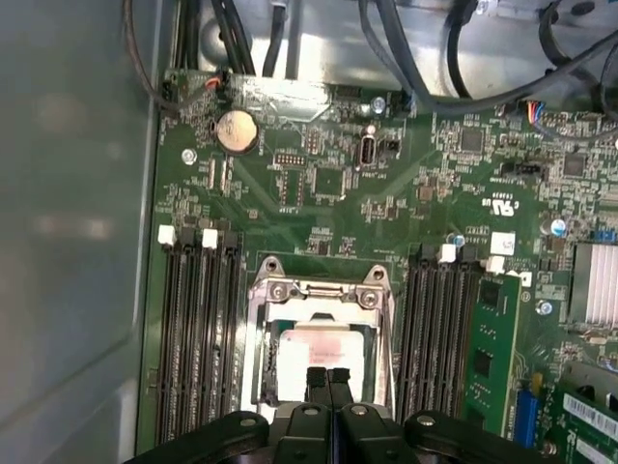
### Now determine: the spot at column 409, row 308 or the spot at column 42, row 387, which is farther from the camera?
It's the spot at column 409, row 308.

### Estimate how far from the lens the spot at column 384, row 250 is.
It's about 20.1 cm away.

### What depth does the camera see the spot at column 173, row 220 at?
19.6 cm from the camera.

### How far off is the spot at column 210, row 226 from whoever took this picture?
I'd say 19.6 cm.

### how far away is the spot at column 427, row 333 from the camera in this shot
The camera is 20.0 cm from the spot at column 427, row 333.

